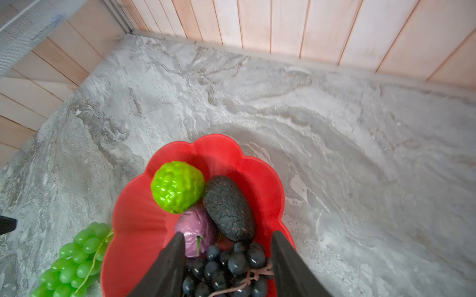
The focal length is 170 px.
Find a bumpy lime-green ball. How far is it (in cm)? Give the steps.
Position in the image: (177, 186)
Endpoints: (154, 175), (199, 199)
Size in pixels = √((199 − 154)² + (199 − 175)²) = 51 px
True size ≈ 6.8 cm
Depth = focal length × true size ÷ size in pixels = 170 × 6.8 ÷ 51 = 22.7 cm
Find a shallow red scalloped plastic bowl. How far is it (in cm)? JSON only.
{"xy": [142, 225], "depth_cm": 25.9}
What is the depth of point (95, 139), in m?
0.402
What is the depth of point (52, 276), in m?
0.232
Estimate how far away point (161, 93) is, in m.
0.410
